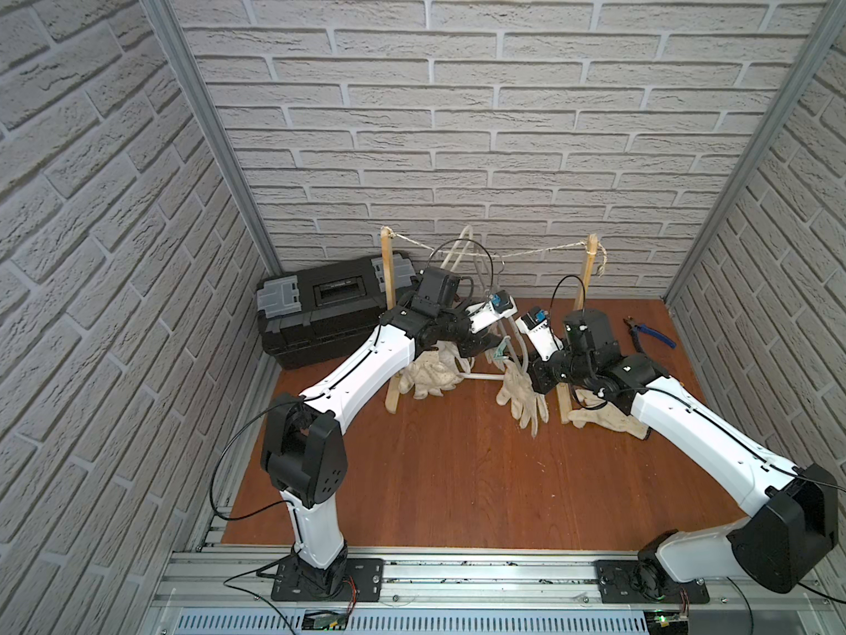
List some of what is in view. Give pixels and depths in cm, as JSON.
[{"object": "black plastic toolbox", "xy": [316, 318], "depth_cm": 95.0}, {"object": "blue handled pliers", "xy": [635, 329], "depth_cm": 113.9}, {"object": "aluminium rail base", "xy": [501, 606], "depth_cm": 73.2}]
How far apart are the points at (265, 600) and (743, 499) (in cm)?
77.4
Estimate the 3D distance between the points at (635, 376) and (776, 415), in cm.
53.1
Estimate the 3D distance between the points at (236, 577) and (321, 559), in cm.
14.5
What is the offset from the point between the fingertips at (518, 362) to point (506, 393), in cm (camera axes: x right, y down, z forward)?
-1.1, 7.7, 11.6
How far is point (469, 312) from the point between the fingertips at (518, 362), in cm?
15.0
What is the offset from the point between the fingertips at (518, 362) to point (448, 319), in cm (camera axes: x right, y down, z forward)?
-13.8, -8.2, -9.2
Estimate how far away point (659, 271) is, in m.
1.201
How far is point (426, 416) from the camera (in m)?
0.972
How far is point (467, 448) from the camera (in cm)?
92.9
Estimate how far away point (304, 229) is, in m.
1.092
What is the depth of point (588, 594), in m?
0.744
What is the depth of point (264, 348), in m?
0.974
